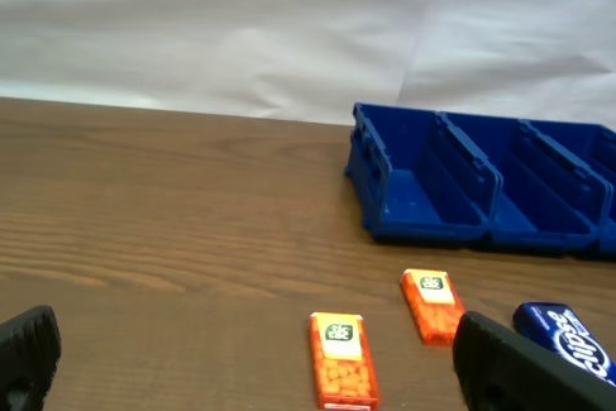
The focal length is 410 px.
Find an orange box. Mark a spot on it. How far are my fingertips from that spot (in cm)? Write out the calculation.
Where the fingertips would meet: pixel (248, 336), depth ≈ 9.6 cm
Orange box: pixel (342, 358), depth ≈ 26.6 cm
Forward = object depth - fingertip depth = 26.6 - 9.6 = 17.0 cm
Right of the fingertips ≈ 6.1 cm
Down from the fingertips ≈ 7.8 cm
Total distance = sqrt(forward^2 + right^2 + down^2) = sqrt(17.0^2 + 6.1^2 + 7.8^2) = 19.7 cm
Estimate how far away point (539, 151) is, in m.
0.431
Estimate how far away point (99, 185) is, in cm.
44.0
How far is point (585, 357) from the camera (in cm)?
26.6
